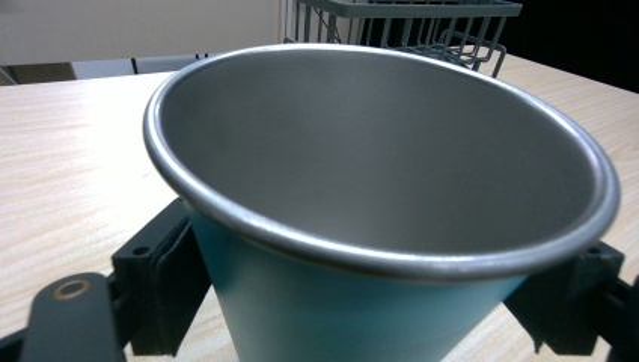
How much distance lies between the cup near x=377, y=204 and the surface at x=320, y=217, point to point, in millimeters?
22 mm.

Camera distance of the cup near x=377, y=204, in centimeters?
11.4 cm.

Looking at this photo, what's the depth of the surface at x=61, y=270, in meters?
0.151 m.

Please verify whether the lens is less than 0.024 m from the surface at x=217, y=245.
No.

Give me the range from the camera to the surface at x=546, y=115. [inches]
2.8 in.

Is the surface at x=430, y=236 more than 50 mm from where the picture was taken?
Yes.

